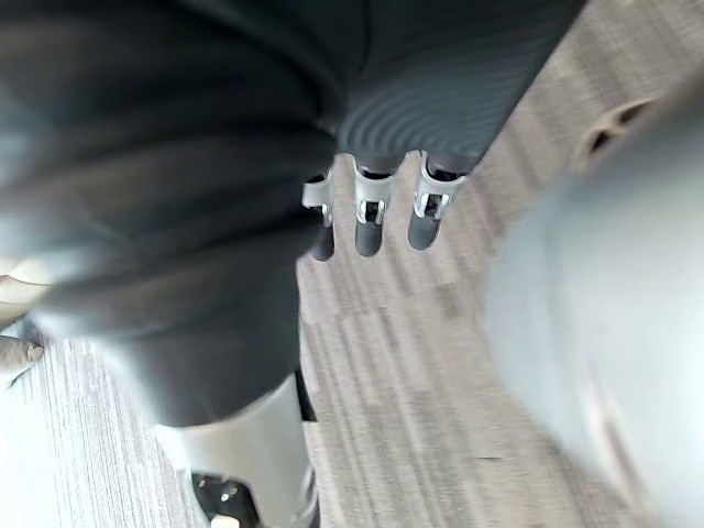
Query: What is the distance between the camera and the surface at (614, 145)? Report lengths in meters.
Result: 0.116 meters
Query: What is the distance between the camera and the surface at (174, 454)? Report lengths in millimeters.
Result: 70 millimeters
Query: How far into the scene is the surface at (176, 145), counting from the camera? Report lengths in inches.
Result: 1.5 inches
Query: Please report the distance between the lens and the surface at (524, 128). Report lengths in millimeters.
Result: 503 millimeters
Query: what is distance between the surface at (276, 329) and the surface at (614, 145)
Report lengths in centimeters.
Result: 13.1 centimeters
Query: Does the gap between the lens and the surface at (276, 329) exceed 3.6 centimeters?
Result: yep
